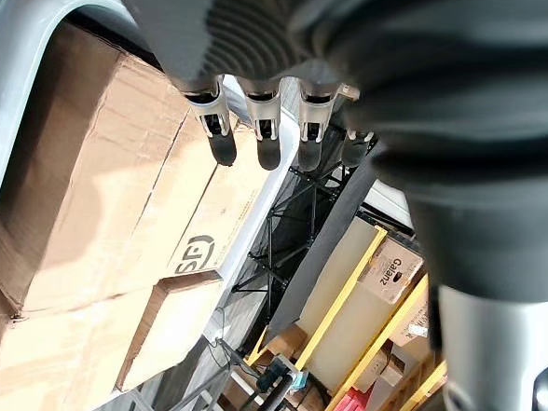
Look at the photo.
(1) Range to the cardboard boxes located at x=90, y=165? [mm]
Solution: About 246 millimetres
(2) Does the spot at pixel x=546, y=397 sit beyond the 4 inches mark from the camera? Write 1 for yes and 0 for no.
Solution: 0
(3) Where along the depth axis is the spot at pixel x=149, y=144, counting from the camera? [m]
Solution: About 0.28 metres
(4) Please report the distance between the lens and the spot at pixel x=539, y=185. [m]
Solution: About 0.04 metres
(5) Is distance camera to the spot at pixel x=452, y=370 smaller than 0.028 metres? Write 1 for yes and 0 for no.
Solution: 0
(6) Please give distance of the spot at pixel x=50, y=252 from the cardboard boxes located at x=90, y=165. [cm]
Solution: About 9 centimetres
